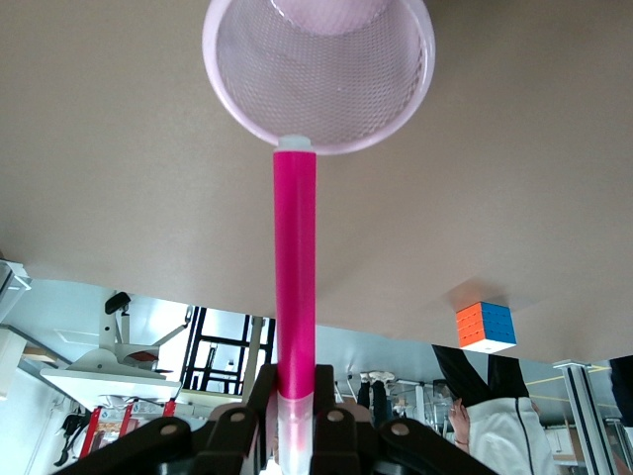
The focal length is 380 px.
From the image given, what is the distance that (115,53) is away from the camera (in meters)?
0.246

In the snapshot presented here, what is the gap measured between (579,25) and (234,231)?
1.113 feet

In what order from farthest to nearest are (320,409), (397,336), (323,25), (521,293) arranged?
(397,336), (521,293), (323,25), (320,409)

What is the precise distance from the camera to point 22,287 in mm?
561

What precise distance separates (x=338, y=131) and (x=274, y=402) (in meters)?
0.122

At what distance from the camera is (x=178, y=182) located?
1.172 feet

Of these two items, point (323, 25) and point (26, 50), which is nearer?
point (323, 25)

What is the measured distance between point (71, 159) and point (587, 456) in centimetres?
110.0

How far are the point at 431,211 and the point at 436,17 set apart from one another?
0.196 m

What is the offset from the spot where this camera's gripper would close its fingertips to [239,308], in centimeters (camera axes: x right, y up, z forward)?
(-12.1, -4.7, 46.7)

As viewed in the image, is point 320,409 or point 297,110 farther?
point 297,110

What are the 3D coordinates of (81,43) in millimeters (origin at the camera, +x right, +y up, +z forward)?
(-151, 126, 240)

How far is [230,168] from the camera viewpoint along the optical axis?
0.339 meters

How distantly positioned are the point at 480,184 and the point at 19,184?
0.435 m

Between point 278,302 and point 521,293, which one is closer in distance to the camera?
point 278,302

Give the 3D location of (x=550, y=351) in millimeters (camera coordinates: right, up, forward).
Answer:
(487, -232, 802)

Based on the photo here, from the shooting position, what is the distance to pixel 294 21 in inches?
8.49

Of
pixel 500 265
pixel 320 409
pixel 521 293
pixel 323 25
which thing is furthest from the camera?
pixel 521 293

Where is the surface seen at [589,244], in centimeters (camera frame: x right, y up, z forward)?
(30.4, -0.4, 42.7)

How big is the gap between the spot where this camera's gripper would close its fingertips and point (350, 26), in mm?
194

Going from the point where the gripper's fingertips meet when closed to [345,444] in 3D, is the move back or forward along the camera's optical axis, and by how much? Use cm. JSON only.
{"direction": "back", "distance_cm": 6.5}

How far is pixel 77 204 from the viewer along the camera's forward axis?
39.2cm

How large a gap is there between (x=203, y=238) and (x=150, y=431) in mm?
352

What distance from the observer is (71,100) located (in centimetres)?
27.9

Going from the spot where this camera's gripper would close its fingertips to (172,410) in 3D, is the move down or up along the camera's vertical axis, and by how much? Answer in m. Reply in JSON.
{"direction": "down", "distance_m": 0.591}

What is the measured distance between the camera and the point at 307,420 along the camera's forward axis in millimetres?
147

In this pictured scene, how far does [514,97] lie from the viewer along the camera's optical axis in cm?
26.5
